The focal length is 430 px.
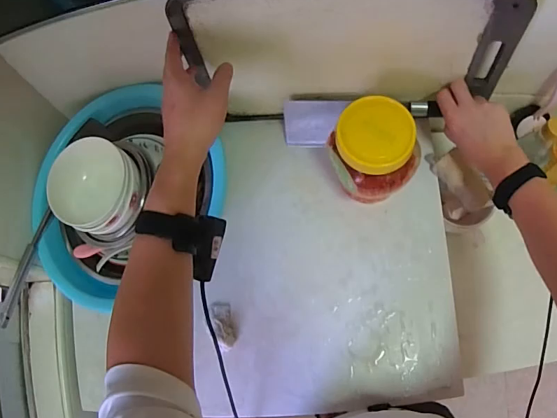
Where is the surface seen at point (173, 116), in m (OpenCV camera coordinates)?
(-0.111, -0.093, 0.426)

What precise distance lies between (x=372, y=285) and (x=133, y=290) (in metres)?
0.34

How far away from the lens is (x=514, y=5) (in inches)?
15.24

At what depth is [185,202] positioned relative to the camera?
406 millimetres

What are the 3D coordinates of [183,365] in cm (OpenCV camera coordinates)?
(-9.4, 14.0, 37.4)

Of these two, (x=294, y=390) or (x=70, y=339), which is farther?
(x=70, y=339)

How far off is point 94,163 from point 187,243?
0.21m

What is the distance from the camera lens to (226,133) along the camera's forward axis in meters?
0.67

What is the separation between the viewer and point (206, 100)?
1.396 ft

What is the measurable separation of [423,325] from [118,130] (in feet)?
1.78

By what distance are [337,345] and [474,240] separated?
29.0 cm

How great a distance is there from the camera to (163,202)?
392mm

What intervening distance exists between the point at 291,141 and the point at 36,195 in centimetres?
40.7

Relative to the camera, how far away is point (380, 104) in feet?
1.52

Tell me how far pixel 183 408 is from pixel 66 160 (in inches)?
14.18

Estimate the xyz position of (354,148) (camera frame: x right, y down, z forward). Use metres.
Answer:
(0.085, -0.068, 0.479)

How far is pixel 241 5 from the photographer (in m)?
0.43

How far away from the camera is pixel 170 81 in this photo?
442 millimetres

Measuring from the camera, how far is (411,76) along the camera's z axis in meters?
0.54
